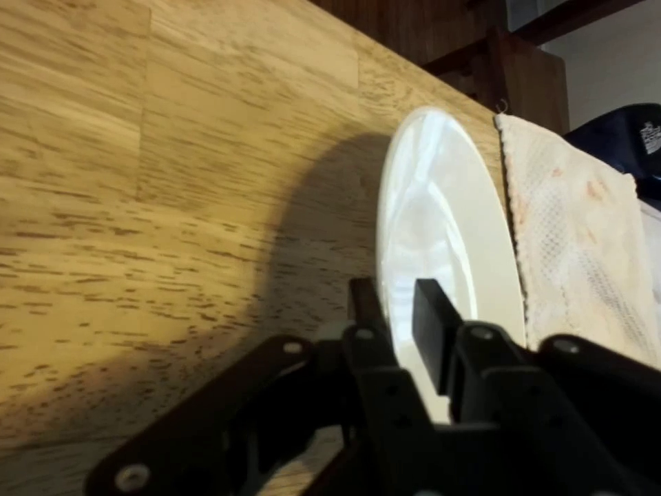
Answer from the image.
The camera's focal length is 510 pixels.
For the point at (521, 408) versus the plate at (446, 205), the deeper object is the plate at (446, 205).
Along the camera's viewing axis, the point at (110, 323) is 0.139 meters out.
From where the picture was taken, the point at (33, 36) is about 0.135 meters away.
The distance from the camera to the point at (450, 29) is 2.001 meters.
